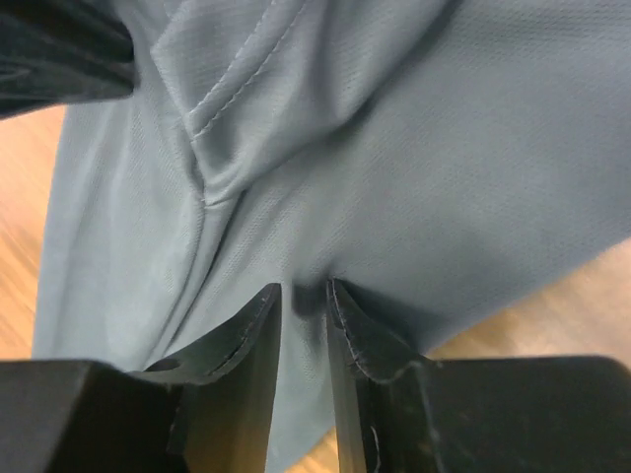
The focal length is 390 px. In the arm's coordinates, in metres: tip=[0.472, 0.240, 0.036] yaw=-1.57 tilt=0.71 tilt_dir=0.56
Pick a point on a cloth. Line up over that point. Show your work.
Cloth: at (414, 148)
Going straight down, the gripper lands at: (311, 283)
Gap right in the image ≈ 0.037 m
Gap up in the image ≈ 0.053 m
Image right, in the arm's axes = (cos(yaw), sin(yaw)) = (cos(-1.57), sin(-1.57)) = (0.001, -1.000)
Image up, in the arm's axes = (-sin(yaw), cos(yaw)) = (1.000, 0.001)
Move = gap right × image right + gap up × image up = 0.037 × (0.001, -1.000) + 0.053 × (1.000, 0.001) = (0.053, -0.037) m
Target = tip + move = (0.472, 0.240) + (0.053, -0.037) = (0.525, 0.203) m
Length of the move = √(0.053² + (-0.037)²) = 0.065 m
Lined up to begin with (within 0.02 m)? 0.065 ≥ 0.02, so no
